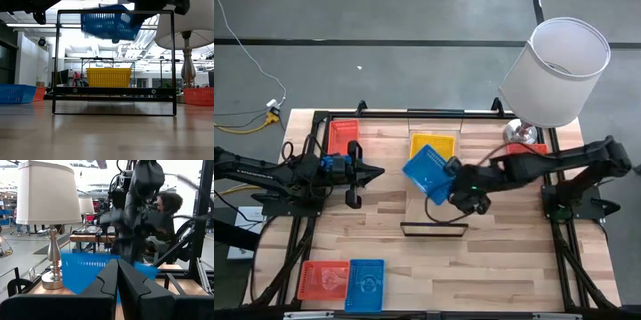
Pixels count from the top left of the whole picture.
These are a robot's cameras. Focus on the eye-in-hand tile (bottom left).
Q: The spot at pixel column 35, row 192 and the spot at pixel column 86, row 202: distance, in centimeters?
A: 155.7 cm
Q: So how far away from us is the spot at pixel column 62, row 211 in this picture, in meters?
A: 0.526 m
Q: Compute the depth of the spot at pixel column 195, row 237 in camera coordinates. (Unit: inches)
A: 25.7 in
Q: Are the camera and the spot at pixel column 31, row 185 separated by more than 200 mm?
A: yes
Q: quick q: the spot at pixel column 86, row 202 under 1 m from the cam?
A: no
